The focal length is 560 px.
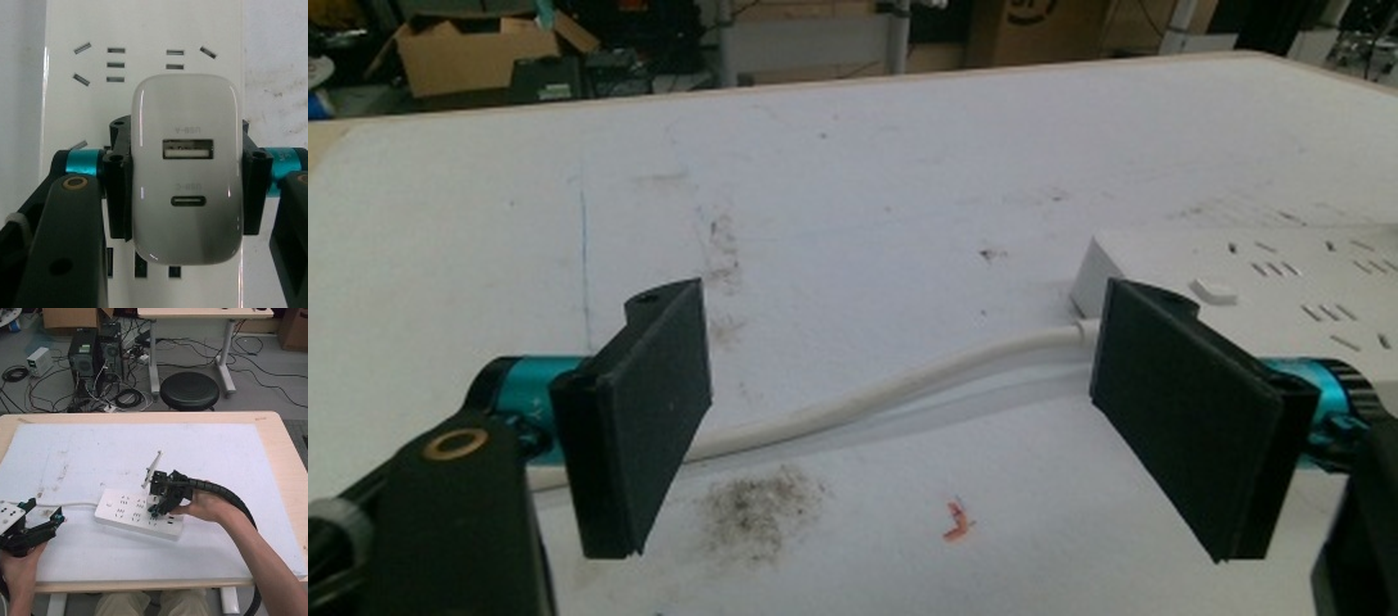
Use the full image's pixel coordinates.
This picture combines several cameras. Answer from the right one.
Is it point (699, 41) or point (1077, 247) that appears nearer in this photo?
point (1077, 247)

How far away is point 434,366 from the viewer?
0.622 ft

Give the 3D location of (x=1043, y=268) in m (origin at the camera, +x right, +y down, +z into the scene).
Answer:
(0.085, -0.018, 0.250)

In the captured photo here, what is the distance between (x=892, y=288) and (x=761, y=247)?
6.4 cm

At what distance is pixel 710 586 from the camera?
13.6cm

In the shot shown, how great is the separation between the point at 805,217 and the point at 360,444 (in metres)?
0.19

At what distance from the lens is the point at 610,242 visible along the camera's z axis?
252 mm

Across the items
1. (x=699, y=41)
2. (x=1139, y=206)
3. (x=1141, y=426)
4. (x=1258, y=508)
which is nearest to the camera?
(x=1258, y=508)

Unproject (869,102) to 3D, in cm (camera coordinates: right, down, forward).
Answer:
(1.2, -15.4, 41.4)

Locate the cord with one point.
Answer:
[887, 391]

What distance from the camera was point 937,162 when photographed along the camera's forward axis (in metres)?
0.33

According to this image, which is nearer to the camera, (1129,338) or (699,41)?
(1129,338)

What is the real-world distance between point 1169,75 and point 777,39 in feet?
5.06

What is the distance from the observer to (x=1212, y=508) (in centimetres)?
7.6

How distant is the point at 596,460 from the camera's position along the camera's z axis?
0.07 metres

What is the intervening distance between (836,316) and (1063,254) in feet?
0.38

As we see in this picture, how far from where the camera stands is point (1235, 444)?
2.83 inches

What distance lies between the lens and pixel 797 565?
0.462ft
